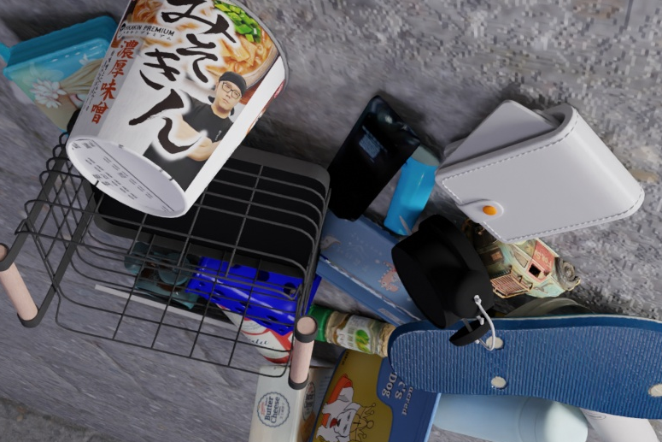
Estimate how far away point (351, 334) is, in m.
0.887
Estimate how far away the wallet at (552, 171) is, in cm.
52.1
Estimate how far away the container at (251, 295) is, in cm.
79.9
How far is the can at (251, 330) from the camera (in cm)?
92.1
